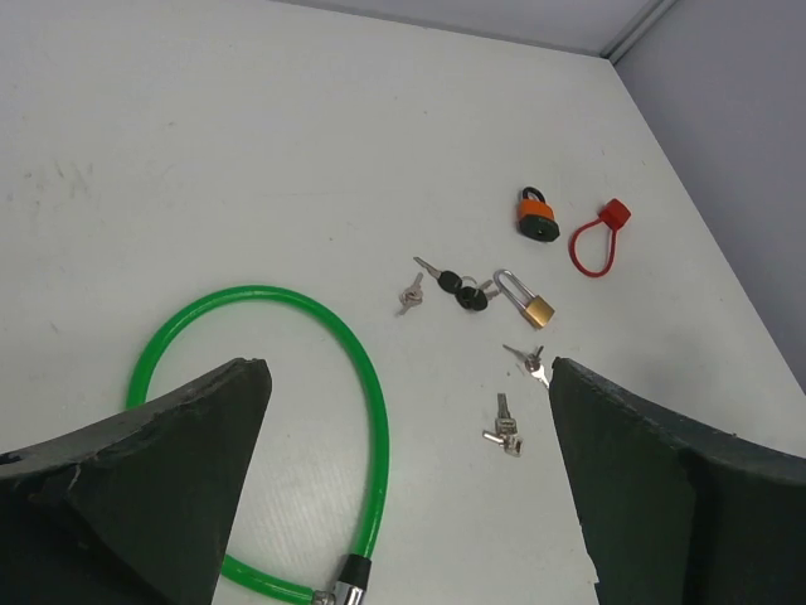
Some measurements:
Q: If you cut the photo in half but wanted to keep the orange padlock at pixel (538, 226), which half would you throw away, left or right? Answer in JSON.
A: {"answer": "left"}
Q: If the image were rotated by four quarter turns, would the brass padlock at pixel (535, 309) sit on the right or left? Answer in JSON.
A: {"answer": "right"}
